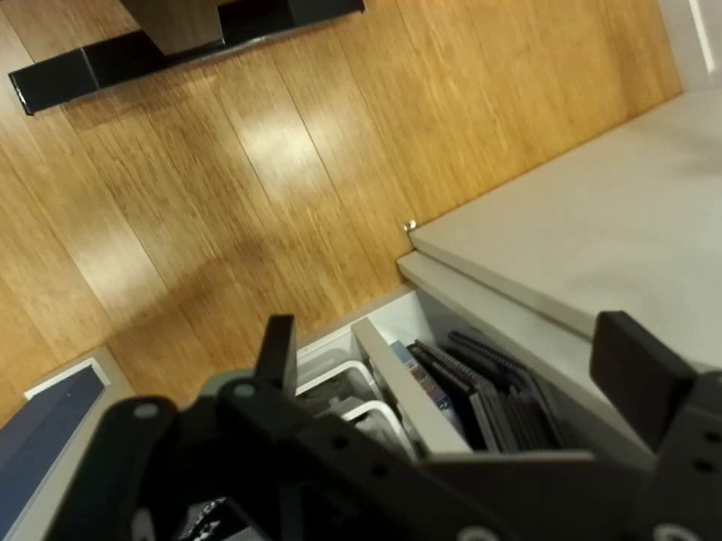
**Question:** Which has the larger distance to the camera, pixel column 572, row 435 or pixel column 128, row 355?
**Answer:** pixel column 128, row 355

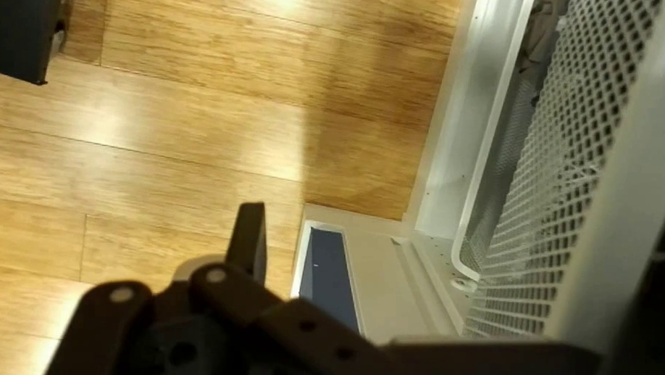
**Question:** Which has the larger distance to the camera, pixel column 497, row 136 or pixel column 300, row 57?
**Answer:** pixel column 300, row 57

